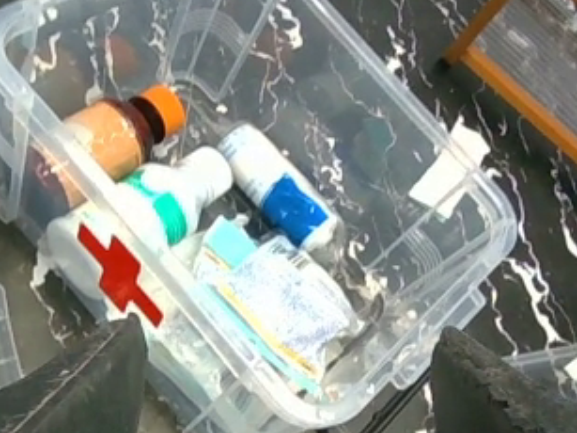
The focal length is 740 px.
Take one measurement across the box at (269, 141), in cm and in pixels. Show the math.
True size ≈ 16.6 cm
Edge pixels: (115, 272), (372, 55)
Apparent size = √((372 - 115)² + (272 - 55)²) = 336 px
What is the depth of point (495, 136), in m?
0.560
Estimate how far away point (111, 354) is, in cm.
12.7
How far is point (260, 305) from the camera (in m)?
0.373
